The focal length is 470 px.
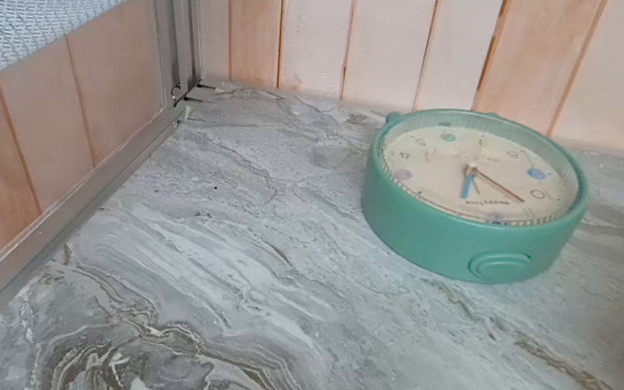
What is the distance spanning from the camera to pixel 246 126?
39.0 cm

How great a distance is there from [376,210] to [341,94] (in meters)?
0.206

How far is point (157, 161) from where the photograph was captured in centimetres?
34.2

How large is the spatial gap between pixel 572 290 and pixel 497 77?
0.686 feet

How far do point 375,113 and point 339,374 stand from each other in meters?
0.247

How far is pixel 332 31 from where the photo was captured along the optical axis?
1.475ft

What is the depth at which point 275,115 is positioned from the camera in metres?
0.407

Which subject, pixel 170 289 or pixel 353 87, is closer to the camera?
pixel 170 289

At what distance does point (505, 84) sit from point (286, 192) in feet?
0.747

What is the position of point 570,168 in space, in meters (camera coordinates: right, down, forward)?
(0.149, -0.013, 0.304)

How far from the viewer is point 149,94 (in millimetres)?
458

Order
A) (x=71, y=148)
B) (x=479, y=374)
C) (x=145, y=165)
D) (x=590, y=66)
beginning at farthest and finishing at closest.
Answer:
1. (x=590, y=66)
2. (x=71, y=148)
3. (x=145, y=165)
4. (x=479, y=374)

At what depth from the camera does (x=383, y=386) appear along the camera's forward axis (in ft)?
0.732

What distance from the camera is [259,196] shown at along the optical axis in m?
0.321

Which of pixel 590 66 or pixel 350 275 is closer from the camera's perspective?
pixel 350 275

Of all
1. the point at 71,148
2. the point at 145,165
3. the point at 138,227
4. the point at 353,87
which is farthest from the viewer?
the point at 353,87

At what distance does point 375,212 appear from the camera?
0.300m

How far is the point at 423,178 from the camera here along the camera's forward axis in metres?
0.299

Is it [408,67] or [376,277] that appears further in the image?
[408,67]

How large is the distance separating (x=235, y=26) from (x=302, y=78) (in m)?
0.082

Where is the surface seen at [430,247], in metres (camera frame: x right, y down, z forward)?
(0.063, 0.028, 0.274)

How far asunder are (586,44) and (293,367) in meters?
0.339

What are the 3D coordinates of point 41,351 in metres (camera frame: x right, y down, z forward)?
(-0.135, 0.073, 0.214)
